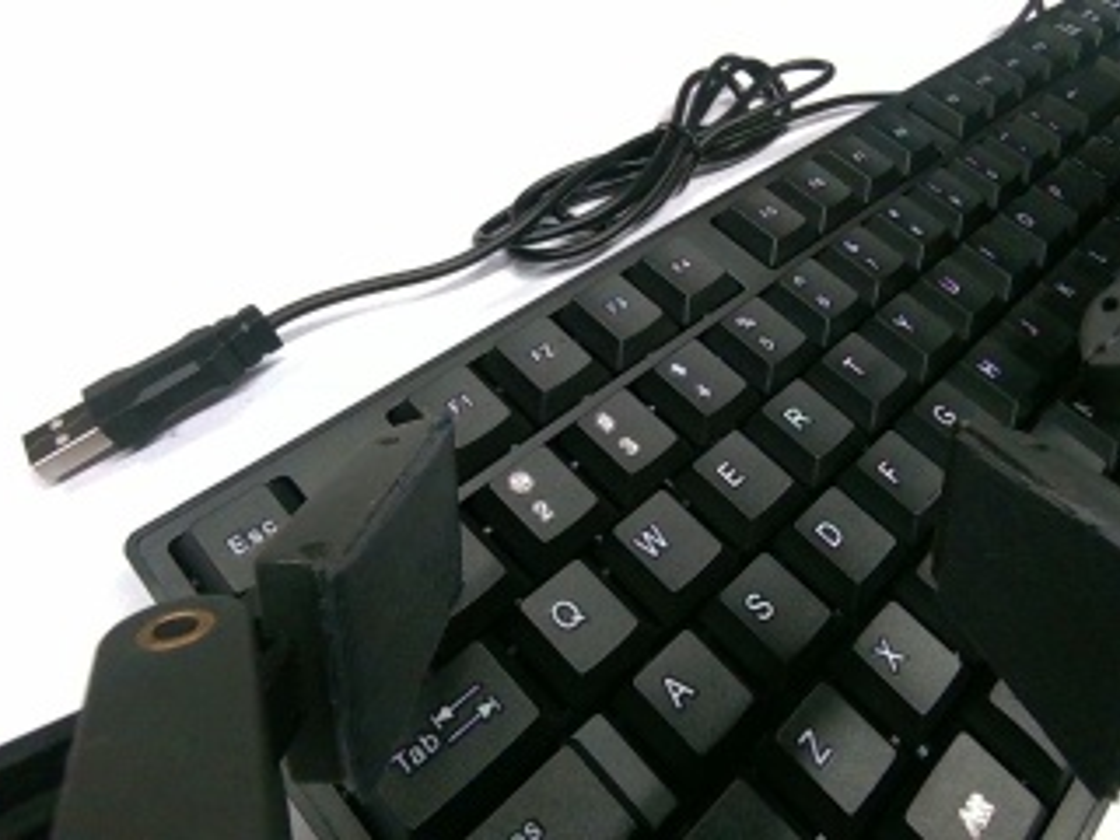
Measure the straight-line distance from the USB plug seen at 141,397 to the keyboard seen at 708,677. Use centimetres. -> 11.2 cm.
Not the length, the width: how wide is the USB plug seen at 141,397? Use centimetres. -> 1.2 cm.
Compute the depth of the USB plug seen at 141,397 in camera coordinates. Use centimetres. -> 13.7 cm.
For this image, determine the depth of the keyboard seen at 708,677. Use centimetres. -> 11.1 cm.
